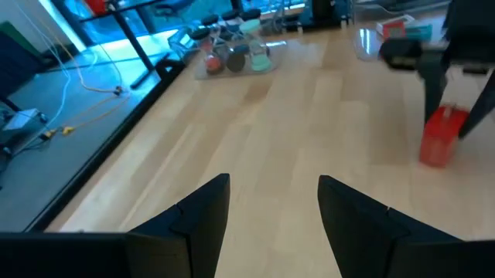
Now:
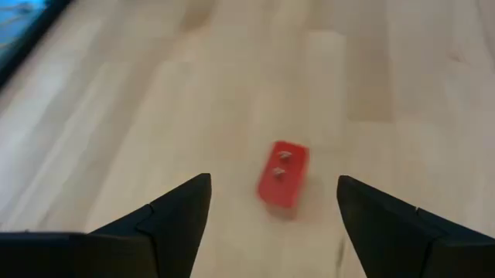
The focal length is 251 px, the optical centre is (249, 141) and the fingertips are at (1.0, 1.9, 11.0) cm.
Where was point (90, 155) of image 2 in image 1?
[175, 188]
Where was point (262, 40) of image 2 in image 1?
[306, 109]
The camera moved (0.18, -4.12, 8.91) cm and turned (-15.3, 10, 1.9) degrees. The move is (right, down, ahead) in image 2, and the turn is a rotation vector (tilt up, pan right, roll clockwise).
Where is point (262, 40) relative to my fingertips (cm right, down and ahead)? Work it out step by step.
Same point in image 1: (306, 109)
Lens distortion: small
Without the rotation = (306, 109) rotated by (15.3, -10, -1.9) degrees = (261, 37)
Shift in y = 37 - 40 = -3 px, too small to triangulate
Estimated depth: about 33.1 cm
Right of the camera = (x - centre x) * depth / focal length = (262 - 249) * 33.1 / 251 = 1.7 cm
Down from the camera = (y - centre y) * depth / focal length = (40 - 141) * 33.1 / 251 = -13.3 cm
Offset = (right, down, depth) - fingertips = (1.7, -13.3, 33.1) - (1.0, 1.9, 11.0) = (0.7, -15.2, 22.1) cm
If I closed now, would that point be between the fingertips? no
